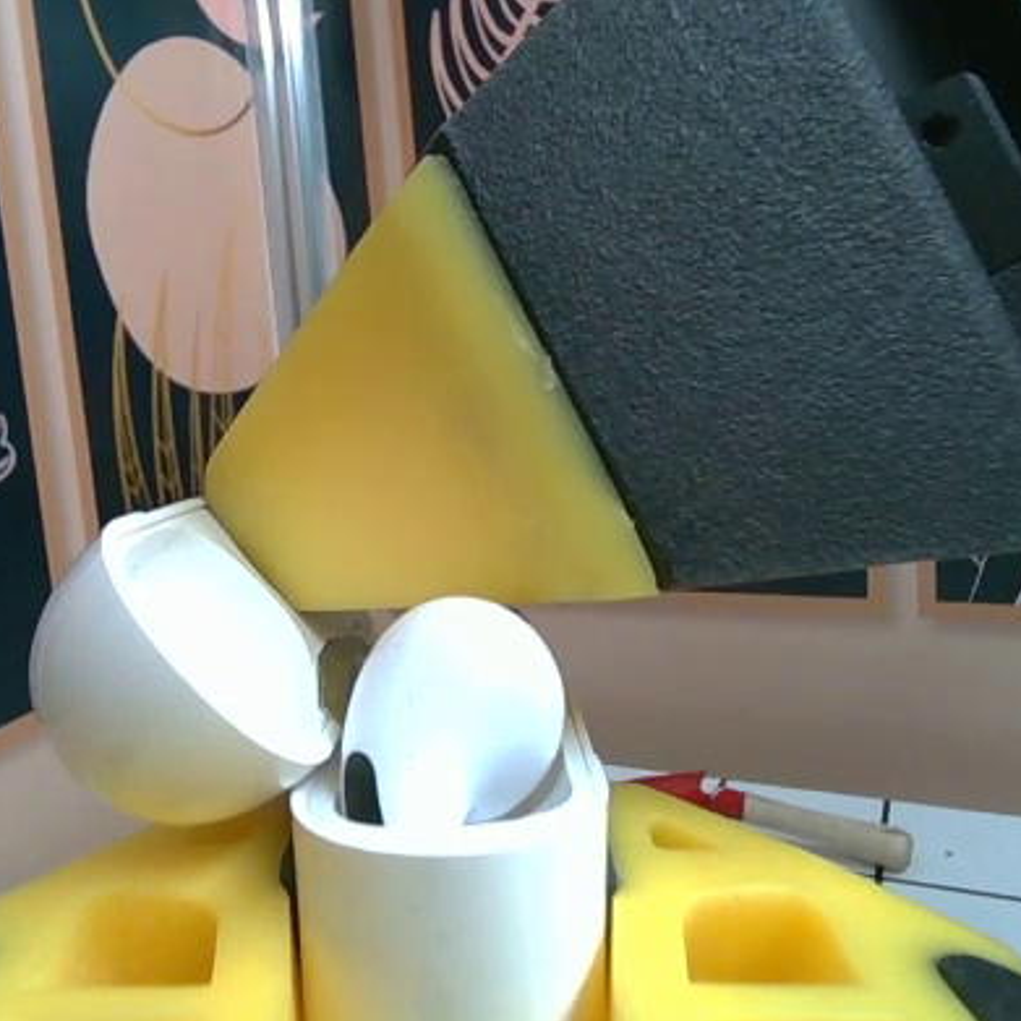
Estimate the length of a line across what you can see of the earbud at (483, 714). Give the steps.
Actual span ≈ 1.4 cm
Endpoints: (348, 714), (562, 714)
Span in pixels = 562 − 348 = 214 px
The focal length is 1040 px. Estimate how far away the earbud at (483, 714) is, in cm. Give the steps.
Depth = focal length × actual span / span in pixels = 1040 × 1.4 / 214 = 6.8 cm
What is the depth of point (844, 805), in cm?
63.4
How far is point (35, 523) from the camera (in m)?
0.598
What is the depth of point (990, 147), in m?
0.078
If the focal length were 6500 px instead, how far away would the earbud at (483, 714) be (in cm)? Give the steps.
Depth = focal length × actual span / span in pixels = 6500 × 1.4 / 214 = 42.5 cm
